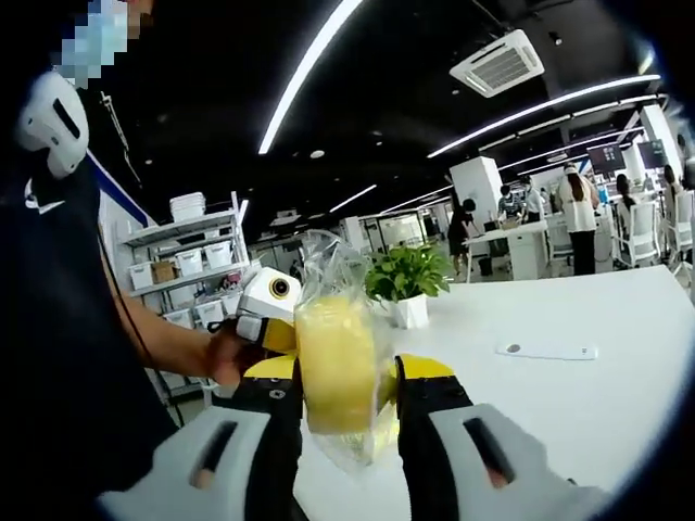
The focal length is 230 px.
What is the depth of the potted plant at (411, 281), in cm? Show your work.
True size ~ 26.0 cm
Opposite edges: (390, 302), (439, 254)
Apparent size = sqrt((439 - 390)**2 + (302 - 254)**2) = 69 px
Depth = focal length * true size / apparent size = 230 * 26.0 / 69 = 86.7 cm
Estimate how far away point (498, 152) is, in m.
4.28
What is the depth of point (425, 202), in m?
5.61
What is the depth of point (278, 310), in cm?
25.2
